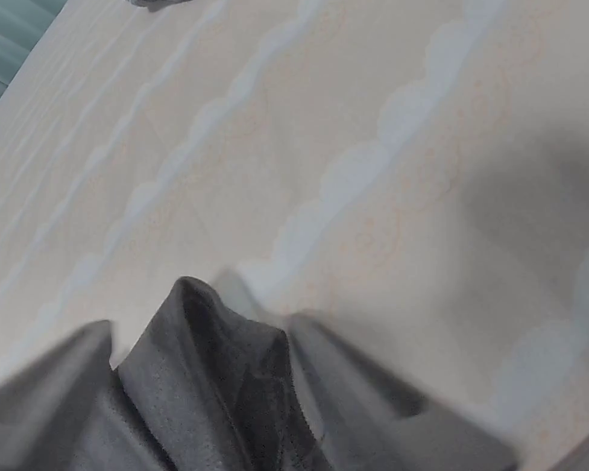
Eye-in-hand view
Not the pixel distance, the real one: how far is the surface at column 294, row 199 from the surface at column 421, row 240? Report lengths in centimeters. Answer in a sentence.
The distance separating the surface at column 294, row 199 and the surface at column 421, row 240 is roughly 4.4 centimeters.

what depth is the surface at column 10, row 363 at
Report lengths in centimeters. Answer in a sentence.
The camera sees the surface at column 10, row 363 at a depth of 17.1 centimeters.

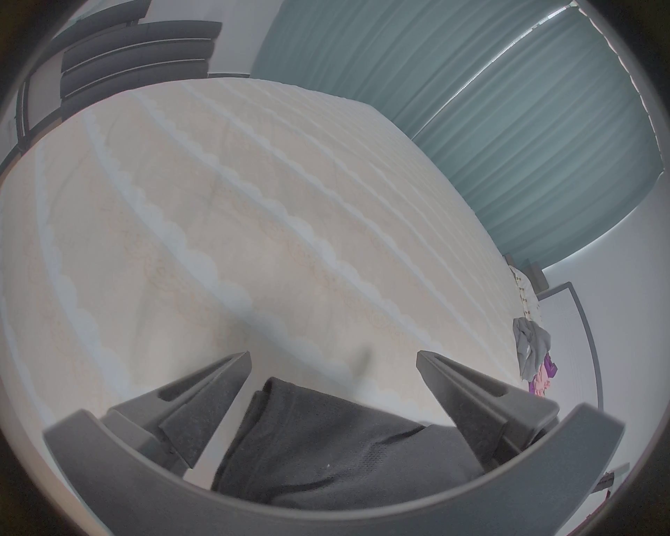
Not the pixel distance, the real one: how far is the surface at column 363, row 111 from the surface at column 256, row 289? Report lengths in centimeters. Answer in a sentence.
The distance separating the surface at column 363, row 111 and the surface at column 256, row 289 is roughly 86.8 centimeters.

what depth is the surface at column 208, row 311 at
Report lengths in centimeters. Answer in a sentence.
The camera sees the surface at column 208, row 311 at a depth of 9.2 centimeters.

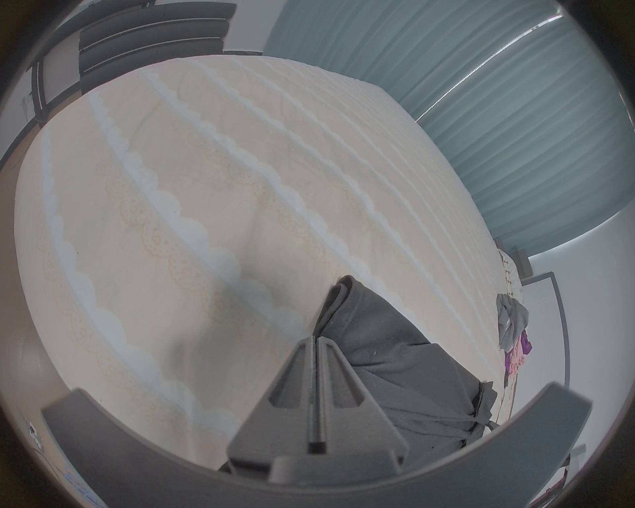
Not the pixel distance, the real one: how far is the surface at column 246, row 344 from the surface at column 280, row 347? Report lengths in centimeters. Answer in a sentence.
The distance separating the surface at column 246, row 344 and the surface at column 280, row 347 is roughly 2.2 centimeters.

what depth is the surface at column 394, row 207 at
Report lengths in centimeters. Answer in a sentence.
The camera sees the surface at column 394, row 207 at a depth of 22.6 centimeters.

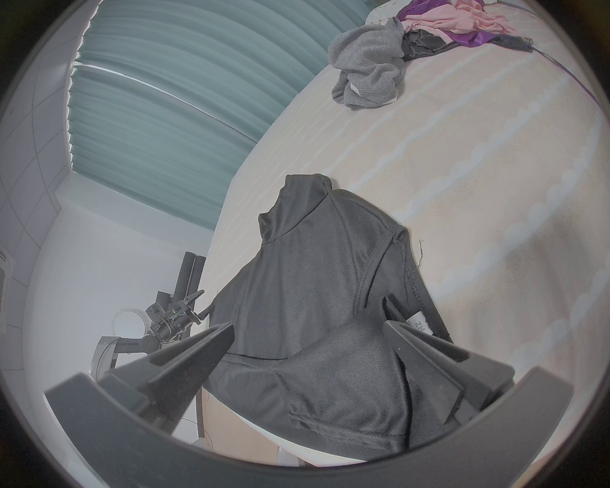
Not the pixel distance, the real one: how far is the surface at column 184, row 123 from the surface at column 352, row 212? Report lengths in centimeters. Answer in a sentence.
The distance separating the surface at column 184, row 123 and the surface at column 352, row 212 is roughly 188.0 centimeters.

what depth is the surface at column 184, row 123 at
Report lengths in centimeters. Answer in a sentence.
The camera sees the surface at column 184, row 123 at a depth of 111.6 centimeters.

